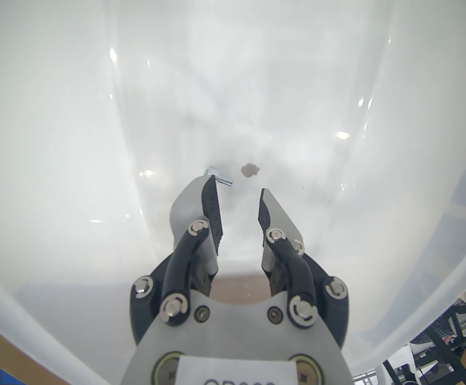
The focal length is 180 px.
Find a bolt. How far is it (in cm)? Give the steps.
Pixel: (211, 170)
Edge pixels: (205, 168), (232, 183)
Apparent span = √((232 - 205)² + (183 - 168)²) = 31 px
Physical span ≈ 2.4 cm
Distance from the camera = focal length · physical span / apparent span = 180 · 2.4 / 31 = 13.9 cm
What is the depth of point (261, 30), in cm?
9.6
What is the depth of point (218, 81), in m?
0.106
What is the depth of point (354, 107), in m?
0.125
